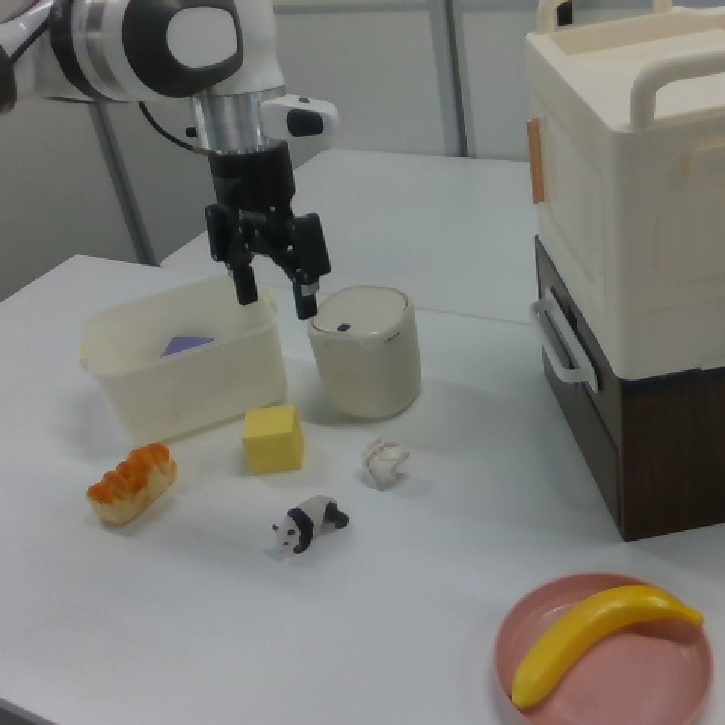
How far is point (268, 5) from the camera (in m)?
0.801
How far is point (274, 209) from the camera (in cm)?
85.5
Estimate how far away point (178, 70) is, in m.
0.723
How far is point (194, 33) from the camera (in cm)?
72.4
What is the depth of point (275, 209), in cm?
85.5
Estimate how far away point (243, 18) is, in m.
0.780
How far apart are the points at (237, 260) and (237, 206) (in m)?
0.088
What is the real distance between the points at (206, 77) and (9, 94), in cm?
15.6
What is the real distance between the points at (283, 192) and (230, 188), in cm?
4.8
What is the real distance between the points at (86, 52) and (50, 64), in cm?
5.0
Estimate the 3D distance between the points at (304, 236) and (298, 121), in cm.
10.2
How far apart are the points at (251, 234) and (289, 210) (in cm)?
5.1
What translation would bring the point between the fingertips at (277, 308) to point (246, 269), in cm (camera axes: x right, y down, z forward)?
-3.4, -4.1, 1.6
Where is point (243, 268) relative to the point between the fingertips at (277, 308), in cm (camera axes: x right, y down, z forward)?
-3.6, -4.3, 1.4
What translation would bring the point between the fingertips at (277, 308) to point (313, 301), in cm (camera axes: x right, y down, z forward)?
4.2, -0.5, -4.1
